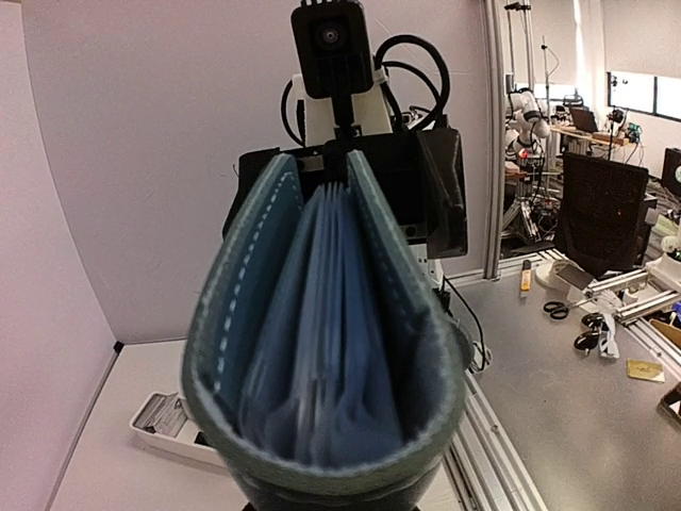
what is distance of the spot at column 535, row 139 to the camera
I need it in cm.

223.2

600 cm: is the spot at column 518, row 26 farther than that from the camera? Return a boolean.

False

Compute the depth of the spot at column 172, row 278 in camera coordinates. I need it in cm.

83.9

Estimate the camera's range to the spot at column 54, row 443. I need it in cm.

51.5

